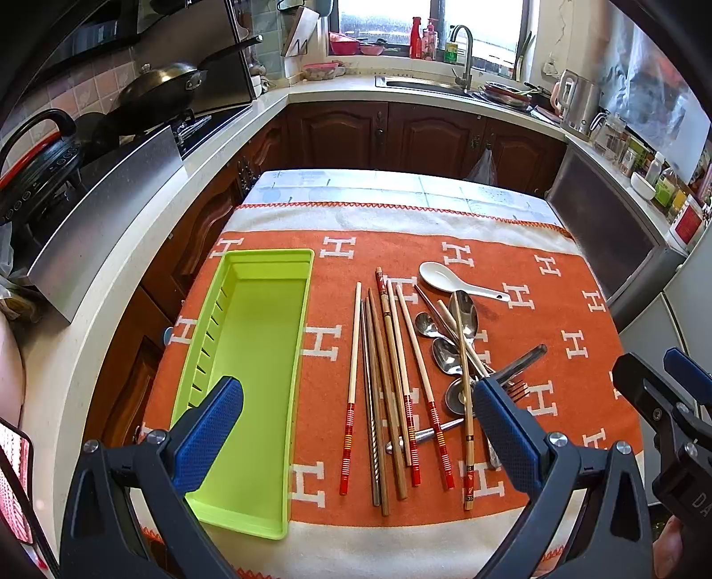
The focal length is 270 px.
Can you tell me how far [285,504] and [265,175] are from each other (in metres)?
0.59

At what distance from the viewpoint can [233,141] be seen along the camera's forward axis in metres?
0.47

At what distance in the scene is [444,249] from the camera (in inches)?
15.21

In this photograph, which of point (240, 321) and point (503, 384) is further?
point (240, 321)

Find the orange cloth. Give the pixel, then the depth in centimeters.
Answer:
[556, 312], 32.1 centimeters

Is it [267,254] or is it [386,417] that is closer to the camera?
[386,417]

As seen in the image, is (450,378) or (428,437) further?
(450,378)

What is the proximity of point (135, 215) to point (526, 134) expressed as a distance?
120.2 cm

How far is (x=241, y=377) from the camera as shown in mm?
270

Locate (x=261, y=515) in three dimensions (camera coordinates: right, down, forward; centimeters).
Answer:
(-8.6, 19.7, 18.7)

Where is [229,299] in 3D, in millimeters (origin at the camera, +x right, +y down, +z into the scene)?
(-159, -4, 323)

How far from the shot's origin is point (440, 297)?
33.5 centimetres

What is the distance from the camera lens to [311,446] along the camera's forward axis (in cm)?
23.3

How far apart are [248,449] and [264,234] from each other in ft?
1.01

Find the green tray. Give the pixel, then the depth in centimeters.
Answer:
(257, 348), 29.2 centimeters

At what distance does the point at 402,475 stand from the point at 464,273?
0.27 meters

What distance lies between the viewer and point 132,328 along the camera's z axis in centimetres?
28.3

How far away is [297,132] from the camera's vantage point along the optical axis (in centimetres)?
85.6

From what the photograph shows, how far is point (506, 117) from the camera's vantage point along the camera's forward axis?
71.8 centimetres

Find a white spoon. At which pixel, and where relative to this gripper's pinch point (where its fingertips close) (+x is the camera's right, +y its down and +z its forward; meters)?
(445, 279), offset (0.119, -0.066, 0.214)
